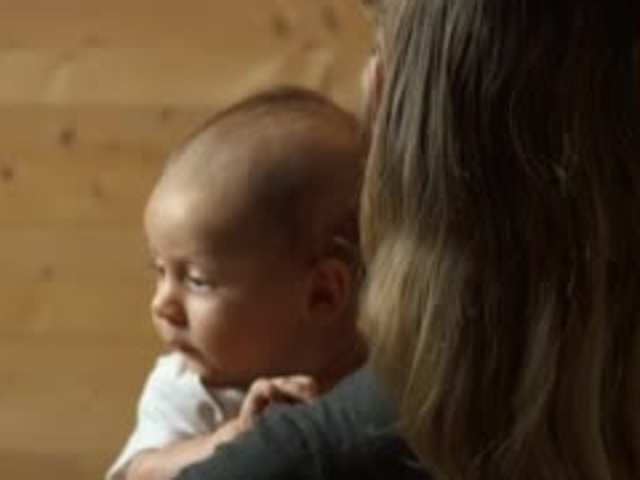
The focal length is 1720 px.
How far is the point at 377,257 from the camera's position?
96cm

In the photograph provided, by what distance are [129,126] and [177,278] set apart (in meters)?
1.02

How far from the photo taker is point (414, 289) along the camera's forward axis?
93 cm

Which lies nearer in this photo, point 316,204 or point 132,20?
point 316,204

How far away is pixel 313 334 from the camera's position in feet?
4.51

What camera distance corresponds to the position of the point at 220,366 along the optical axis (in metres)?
1.40

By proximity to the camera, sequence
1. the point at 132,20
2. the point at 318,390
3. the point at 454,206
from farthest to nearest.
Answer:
the point at 132,20 → the point at 318,390 → the point at 454,206

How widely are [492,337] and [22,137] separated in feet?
5.09

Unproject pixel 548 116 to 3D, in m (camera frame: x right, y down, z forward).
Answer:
(0.12, -0.06, 0.92)

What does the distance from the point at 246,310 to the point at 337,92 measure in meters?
1.09

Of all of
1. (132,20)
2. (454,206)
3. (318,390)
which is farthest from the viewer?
(132,20)

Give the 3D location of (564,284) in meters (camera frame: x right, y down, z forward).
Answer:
(0.13, 0.02, 0.94)

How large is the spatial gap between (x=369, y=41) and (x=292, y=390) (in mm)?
1271

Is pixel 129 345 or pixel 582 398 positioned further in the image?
pixel 129 345

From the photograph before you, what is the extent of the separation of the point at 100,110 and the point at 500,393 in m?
1.52

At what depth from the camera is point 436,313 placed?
0.93 meters

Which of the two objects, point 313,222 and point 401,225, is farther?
point 313,222

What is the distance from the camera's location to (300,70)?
2.41m

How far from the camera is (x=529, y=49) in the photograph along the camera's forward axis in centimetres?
91

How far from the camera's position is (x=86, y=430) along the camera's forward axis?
7.95 ft

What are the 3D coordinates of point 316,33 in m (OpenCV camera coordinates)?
(-0.01, -0.29, 2.41)

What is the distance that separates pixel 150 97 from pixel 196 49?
0.30ft

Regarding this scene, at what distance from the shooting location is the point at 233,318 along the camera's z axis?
136 cm
